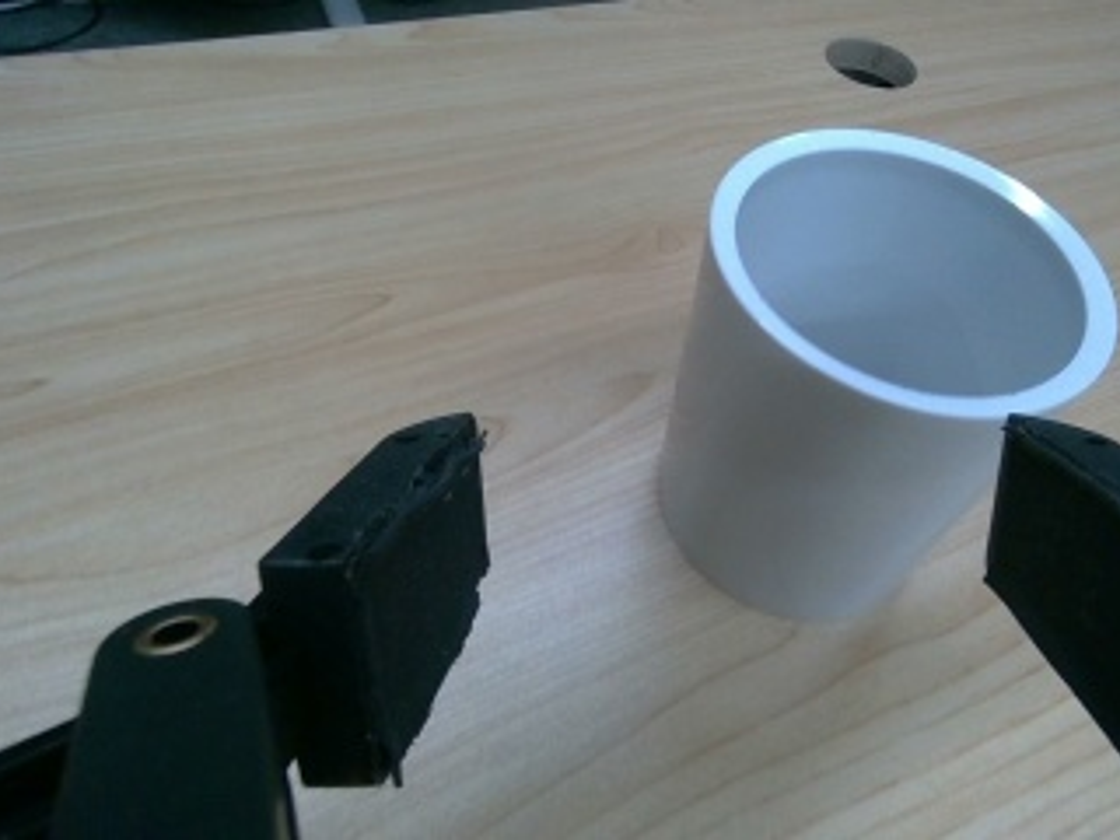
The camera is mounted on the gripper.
Along its longest axis, the white cup at (904, 316) measures 122mm.
The range from the camera to the white cup at (904, 316) is 205mm.
For the white cup at (904, 316), the width is 76mm.
